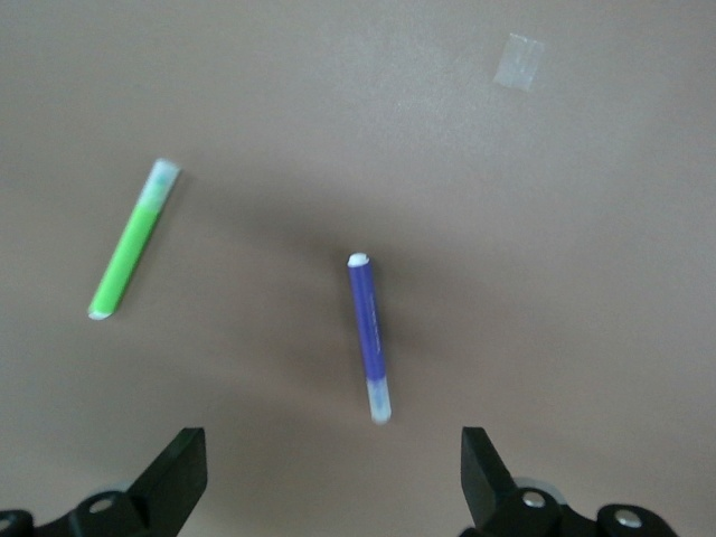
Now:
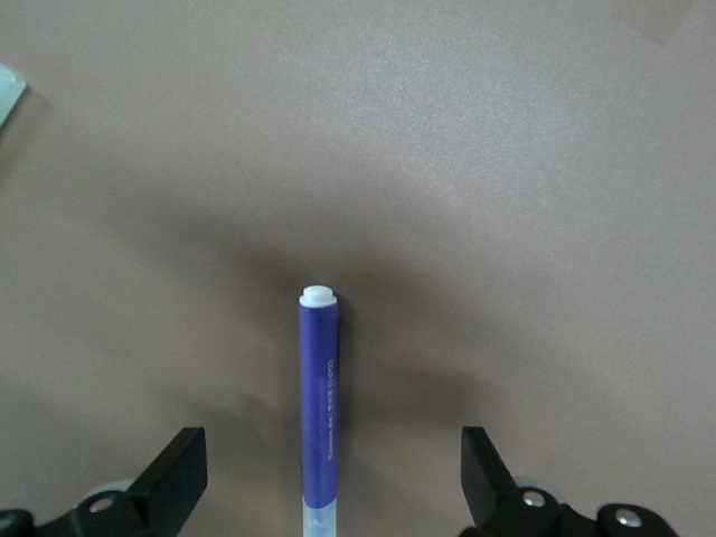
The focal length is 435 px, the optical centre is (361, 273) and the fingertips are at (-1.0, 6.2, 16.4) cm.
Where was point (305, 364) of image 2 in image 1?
[357, 302]
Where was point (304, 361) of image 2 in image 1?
[356, 301]
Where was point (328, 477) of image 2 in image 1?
[379, 362]
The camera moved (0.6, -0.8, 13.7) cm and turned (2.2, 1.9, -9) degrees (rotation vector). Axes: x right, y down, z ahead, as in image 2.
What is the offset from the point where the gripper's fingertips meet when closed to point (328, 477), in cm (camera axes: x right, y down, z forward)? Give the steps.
In image 1: (379, 362)
Lens distortion: small
Without the rotation = (379, 362) rotated by (-2.2, -1.9, 9) degrees = (349, 380)
Disparity in y = 380 - 477 = -97 px
Pixels from centre = 380 - 273 = 107 px
Depth = (focal length * move down - pixels from centre * move ahead) / disparity = (435 * (-0.8) - 107 * 13.7) / (-97) = (-348 - 1465.9) / (-97) = -1813.9 / (-97) = 18.7 cm
Right of the camera = (x - centre x) * depth / focal length = (328 - 361) * 18.7 / 435 = -1.4 cm
Down from the camera = (y - centre y) * depth / focal length = (477 - 273) * 18.7 / 435 = 8.8 cm
Offset = (right, down, depth) - fingertips = (-1.4, 8.8, 18.7) - (-1.0, 6.2, 16.4) = (-0.4, 2.6, 2.3) cm
Between the fingers? no
